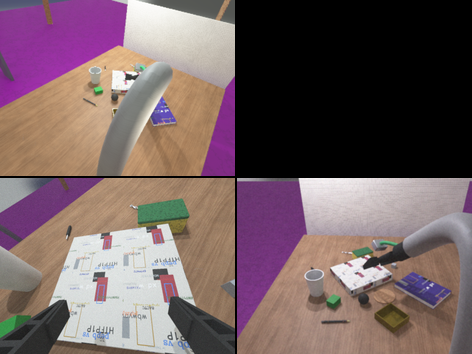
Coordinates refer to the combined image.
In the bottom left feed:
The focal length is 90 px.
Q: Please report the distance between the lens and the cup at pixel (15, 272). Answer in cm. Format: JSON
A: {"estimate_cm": 17.2}
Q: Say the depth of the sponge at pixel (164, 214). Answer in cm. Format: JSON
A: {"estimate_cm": 18.4}
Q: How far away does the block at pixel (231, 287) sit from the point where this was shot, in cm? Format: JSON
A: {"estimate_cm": 12.7}
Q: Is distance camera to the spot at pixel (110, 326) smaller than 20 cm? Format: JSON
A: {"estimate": true}
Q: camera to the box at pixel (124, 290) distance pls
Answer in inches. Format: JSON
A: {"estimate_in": 5.4}
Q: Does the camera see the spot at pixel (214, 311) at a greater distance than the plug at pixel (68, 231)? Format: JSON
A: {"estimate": false}
